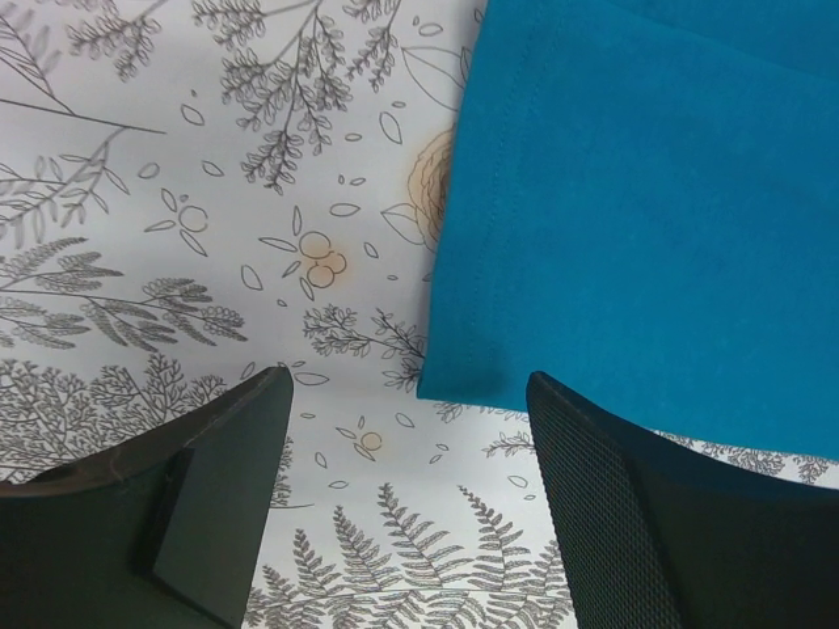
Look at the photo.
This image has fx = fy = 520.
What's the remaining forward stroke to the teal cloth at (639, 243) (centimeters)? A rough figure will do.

4 cm

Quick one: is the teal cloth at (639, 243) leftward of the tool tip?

No

